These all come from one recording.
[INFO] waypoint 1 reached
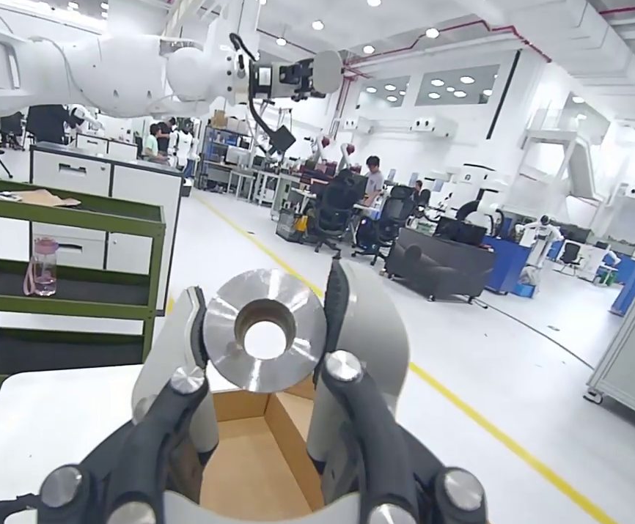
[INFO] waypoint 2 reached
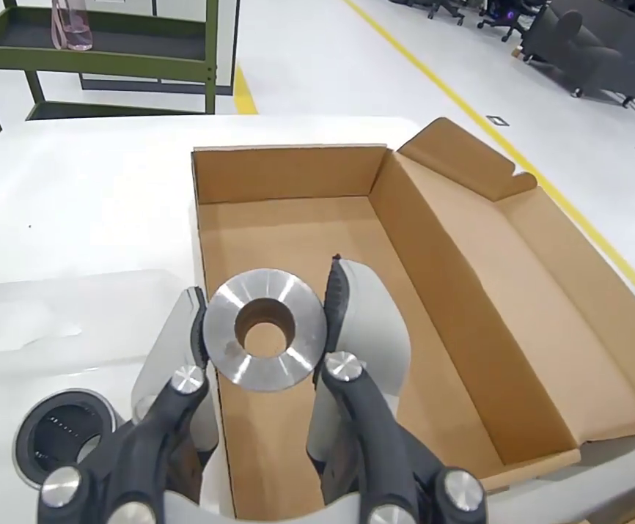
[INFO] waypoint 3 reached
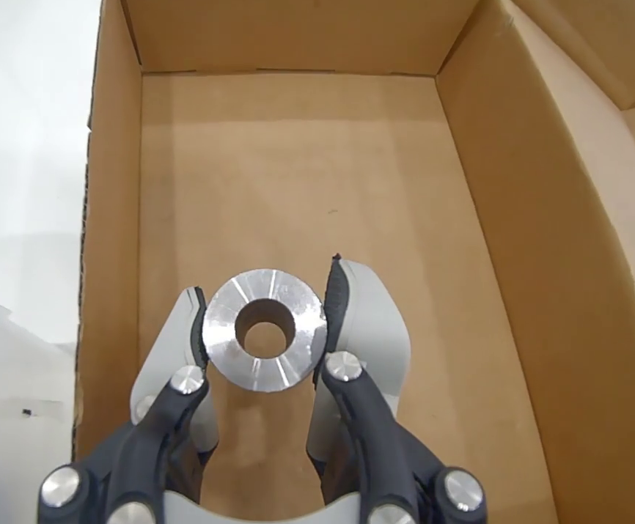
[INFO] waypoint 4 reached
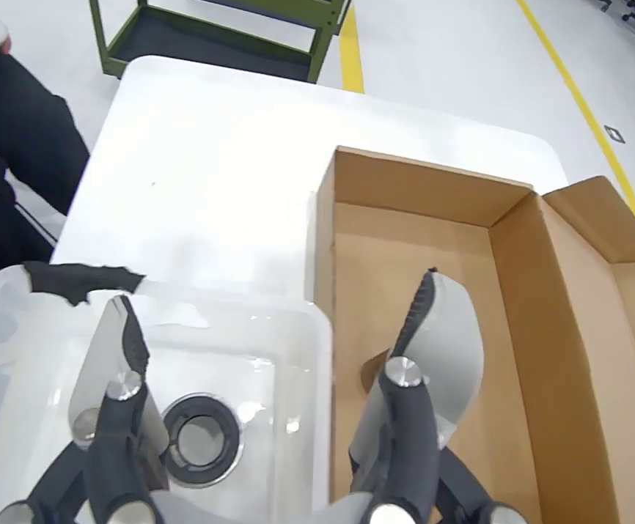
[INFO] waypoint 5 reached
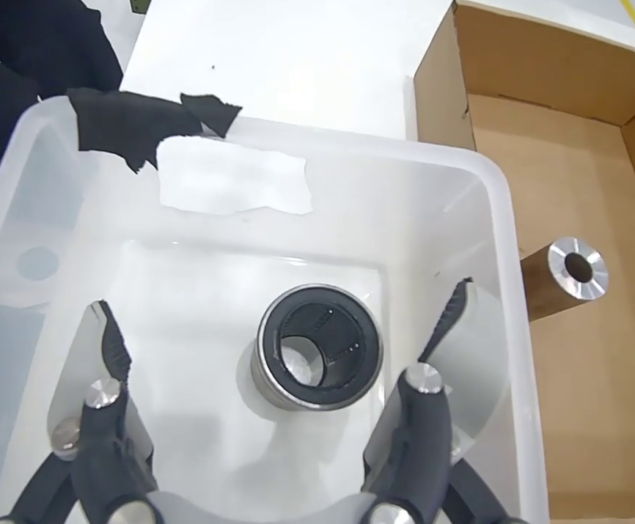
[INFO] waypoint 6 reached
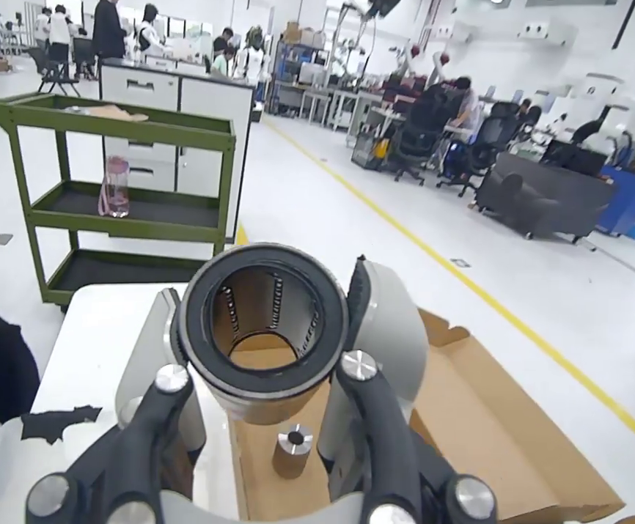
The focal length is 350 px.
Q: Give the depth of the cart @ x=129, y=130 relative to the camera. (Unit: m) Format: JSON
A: {"result_m": 0.97}
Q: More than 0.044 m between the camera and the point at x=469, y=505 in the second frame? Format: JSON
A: {"result": true}
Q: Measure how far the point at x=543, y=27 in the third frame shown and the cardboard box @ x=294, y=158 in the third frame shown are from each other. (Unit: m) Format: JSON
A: {"result_m": 0.18}
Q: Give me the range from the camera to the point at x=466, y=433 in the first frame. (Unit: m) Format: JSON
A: {"result_m": 1.68}
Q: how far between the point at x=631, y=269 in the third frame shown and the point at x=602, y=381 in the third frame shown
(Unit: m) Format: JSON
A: {"result_m": 0.05}
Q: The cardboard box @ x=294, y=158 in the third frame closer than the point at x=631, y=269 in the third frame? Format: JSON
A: {"result": false}
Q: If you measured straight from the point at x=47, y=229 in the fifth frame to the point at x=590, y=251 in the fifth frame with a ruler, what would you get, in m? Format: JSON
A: {"result_m": 0.28}
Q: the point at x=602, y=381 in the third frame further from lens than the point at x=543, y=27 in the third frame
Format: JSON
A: {"result": false}
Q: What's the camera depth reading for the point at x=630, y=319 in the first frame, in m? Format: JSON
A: {"result_m": 2.19}
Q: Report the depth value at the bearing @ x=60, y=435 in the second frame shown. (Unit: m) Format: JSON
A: {"result_m": 0.17}
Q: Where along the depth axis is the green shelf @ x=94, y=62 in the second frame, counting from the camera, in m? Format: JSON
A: {"result_m": 0.87}
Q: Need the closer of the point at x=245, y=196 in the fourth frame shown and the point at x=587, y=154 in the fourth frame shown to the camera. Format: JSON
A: {"result": "point at x=245, y=196 in the fourth frame shown"}
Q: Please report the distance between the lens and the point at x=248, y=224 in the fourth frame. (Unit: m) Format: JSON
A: {"result_m": 0.35}
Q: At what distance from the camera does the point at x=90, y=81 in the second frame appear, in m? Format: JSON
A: {"result_m": 1.64}
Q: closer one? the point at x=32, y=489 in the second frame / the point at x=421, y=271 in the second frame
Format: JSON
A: {"result": "point at x=32, y=489 in the second frame"}
